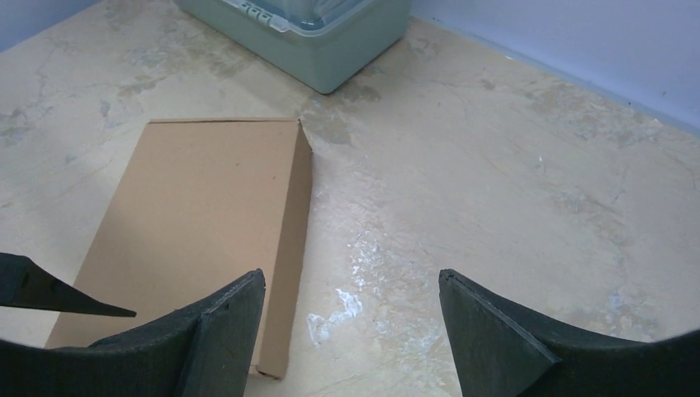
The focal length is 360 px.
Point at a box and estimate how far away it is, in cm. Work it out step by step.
Pixel: (207, 214)
Endpoints: (100, 224), (303, 251)
Apparent span = √((303 - 100)² + (251 - 224)²) = 205 px
Physical span ≈ 19.9 cm
Distance from the camera = focal length · physical span / apparent span = 360 · 19.9 / 205 = 34.9 cm
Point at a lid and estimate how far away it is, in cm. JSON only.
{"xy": [307, 16], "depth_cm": 39.7}
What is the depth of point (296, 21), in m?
0.404
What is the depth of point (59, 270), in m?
0.394
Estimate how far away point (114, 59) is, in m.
0.588
